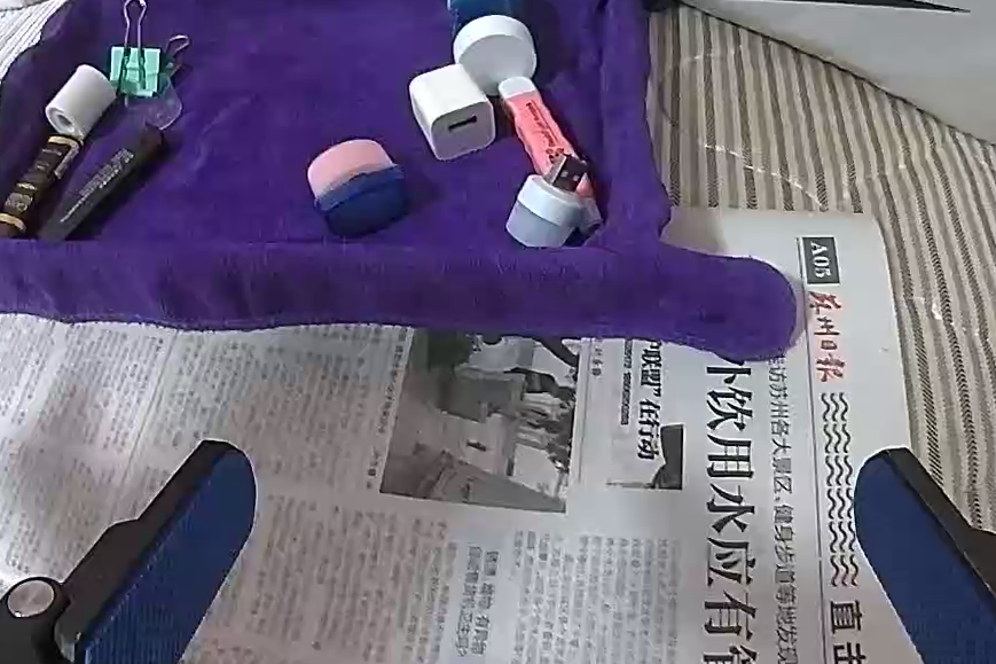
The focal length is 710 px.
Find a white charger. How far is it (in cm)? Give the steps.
Position in the image: (456, 116)
Endpoints: (437, 69), (469, 153)
Apparent span = sqrt((469 - 437)^2 + (153 - 69)^2) = 90 px
True span ≈ 3.8 cm
Distance = focal length * true span / apparent span = 710 * 3.8 / 90 = 30.0 cm
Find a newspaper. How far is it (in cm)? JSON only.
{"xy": [551, 659], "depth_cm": 17.7}
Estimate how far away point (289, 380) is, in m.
0.237
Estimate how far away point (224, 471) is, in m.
0.096
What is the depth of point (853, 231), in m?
0.257
